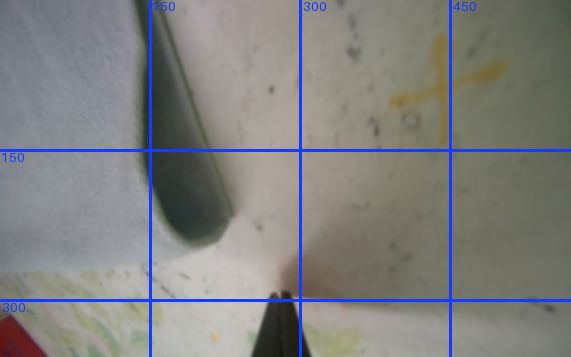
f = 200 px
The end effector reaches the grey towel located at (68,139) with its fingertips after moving 11 cm left, 6 cm up and 5 cm forward.
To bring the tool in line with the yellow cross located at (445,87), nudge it right.
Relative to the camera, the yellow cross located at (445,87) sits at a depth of 6 cm.
